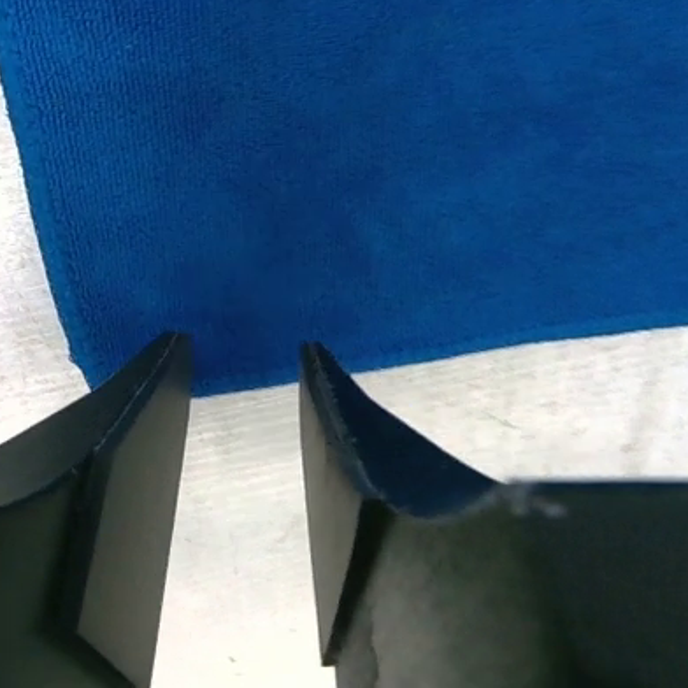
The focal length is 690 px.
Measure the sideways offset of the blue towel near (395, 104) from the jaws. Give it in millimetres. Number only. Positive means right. 32
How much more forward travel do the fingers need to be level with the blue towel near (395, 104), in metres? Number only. 0.038
